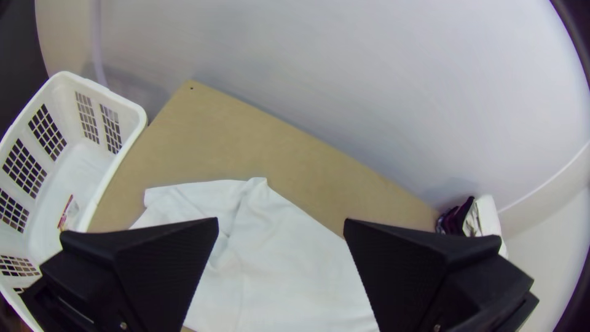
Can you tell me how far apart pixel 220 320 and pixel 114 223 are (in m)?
0.230

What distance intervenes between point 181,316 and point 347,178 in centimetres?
49.7

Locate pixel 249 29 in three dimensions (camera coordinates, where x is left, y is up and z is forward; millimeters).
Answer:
(65, 300, 379)

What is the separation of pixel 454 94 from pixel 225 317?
0.669 metres

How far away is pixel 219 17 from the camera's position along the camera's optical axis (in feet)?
1.174

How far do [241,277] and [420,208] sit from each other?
619mm

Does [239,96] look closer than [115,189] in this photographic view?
No

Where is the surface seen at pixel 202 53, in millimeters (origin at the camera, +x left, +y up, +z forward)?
(192, 287, 442)

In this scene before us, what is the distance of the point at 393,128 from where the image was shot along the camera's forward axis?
0.510 metres

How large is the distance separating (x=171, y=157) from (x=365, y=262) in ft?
1.210

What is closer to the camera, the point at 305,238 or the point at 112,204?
the point at 112,204

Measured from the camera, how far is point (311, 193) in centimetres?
44.5

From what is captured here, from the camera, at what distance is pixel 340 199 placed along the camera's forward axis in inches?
18.55

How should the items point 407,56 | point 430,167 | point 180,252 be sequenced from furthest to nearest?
point 430,167
point 407,56
point 180,252

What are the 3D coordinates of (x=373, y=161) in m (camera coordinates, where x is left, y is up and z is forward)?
(-0.295, 0.028, 0.626)

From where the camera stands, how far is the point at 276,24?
0.361 m

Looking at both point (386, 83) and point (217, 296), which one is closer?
point (217, 296)

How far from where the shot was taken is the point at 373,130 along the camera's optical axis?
0.533 meters

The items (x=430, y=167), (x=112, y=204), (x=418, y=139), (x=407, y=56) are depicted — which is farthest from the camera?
(x=430, y=167)

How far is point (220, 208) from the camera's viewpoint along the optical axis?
0.353 m

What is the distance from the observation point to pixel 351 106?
1.606 feet

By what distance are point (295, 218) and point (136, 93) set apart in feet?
2.203

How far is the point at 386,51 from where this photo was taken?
35.2 cm
